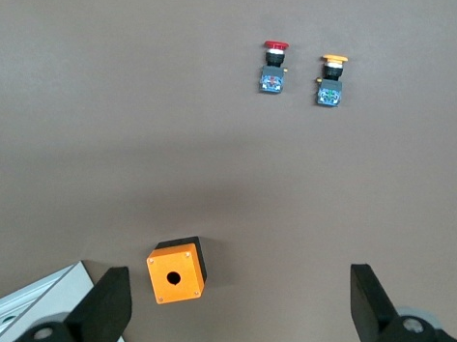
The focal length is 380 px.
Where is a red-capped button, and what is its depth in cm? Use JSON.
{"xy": [274, 66], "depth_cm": 57.8}
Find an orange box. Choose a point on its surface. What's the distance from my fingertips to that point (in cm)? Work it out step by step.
Where the fingertips would meet: pixel (240, 272), depth ≈ 16.4 cm
Orange box: pixel (175, 270), depth ≈ 58.0 cm
Forward = object depth − fingertip depth = 58.0 − 16.4 = 41.6 cm
Right of the fingertips ≈ -12.9 cm
Down from the fingertips ≈ 14.9 cm
Total distance = √(forward² + right² + down²) = √(41.6² + (-12.9)² + 14.9²) = 46.0 cm
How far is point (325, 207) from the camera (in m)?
0.626
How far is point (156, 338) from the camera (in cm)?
66.4
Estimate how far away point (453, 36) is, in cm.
58.6
